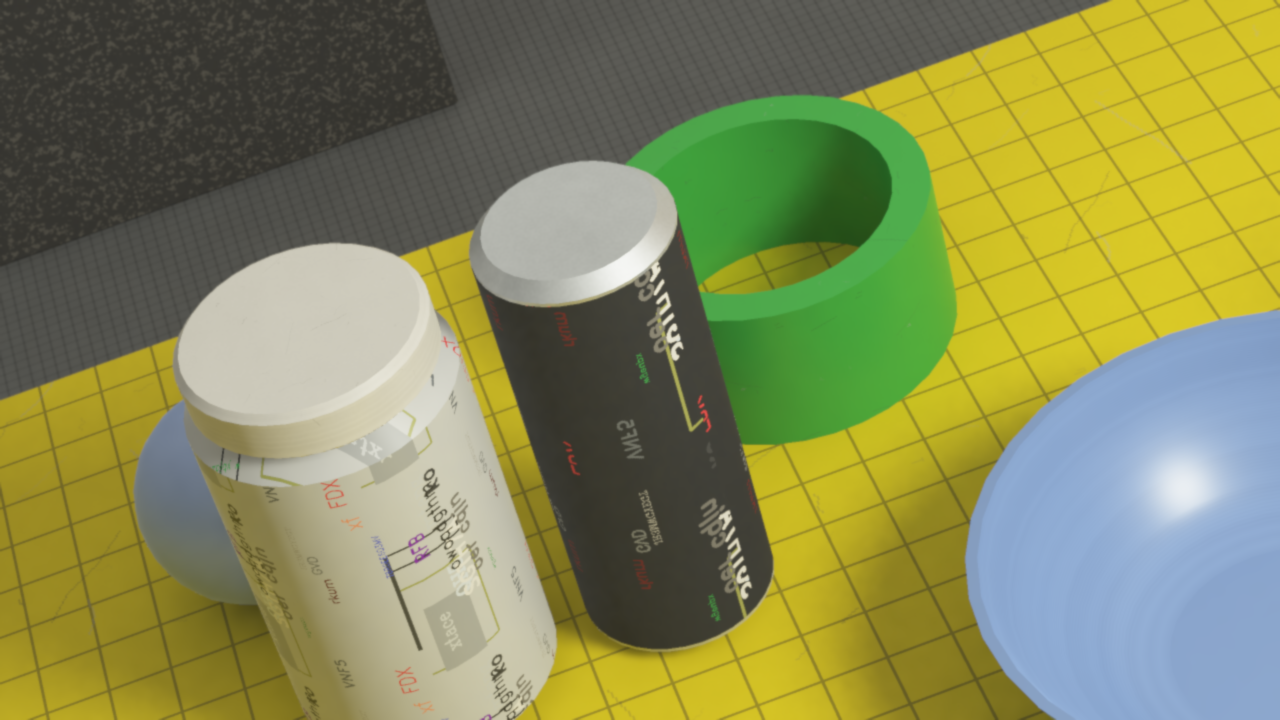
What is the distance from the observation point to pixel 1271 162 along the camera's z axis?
1013 mm

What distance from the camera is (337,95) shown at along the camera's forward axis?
2273 mm

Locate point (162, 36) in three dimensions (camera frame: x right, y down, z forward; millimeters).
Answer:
(-308, -208, 2208)

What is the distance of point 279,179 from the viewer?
90.13 inches

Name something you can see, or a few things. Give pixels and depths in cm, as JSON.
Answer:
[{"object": "can", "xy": [624, 403], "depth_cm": 85.5}]

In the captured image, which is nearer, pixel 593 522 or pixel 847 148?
pixel 593 522

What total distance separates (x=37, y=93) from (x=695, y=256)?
1.261m

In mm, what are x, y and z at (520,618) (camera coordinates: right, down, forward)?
(-31, 68, 896)

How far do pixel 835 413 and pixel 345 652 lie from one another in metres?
0.168

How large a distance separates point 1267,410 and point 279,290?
0.856 ft

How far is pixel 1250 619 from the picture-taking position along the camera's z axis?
2.879ft

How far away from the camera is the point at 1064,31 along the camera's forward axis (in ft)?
3.546

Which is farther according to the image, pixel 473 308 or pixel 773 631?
pixel 473 308

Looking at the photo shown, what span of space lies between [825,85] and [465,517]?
4.585ft

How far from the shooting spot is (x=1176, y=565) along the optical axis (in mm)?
895

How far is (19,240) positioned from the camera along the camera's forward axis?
2.273 meters

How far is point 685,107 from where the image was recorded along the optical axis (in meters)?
2.249

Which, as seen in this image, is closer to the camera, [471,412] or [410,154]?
[471,412]
